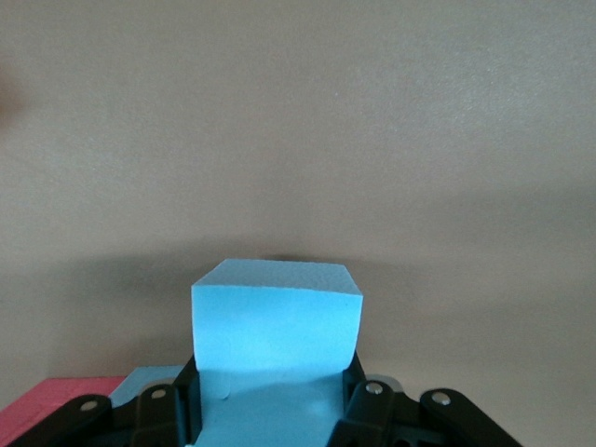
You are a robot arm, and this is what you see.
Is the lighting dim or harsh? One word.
Dim
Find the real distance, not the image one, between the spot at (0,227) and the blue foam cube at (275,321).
approximately 196 millimeters
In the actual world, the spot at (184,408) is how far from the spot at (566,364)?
approximately 213 millimeters
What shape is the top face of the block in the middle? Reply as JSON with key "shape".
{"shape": "quadrilateral"}
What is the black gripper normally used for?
grasping and holding objects
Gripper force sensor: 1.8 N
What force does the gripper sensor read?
The gripper force sensor reads 1.8 N.
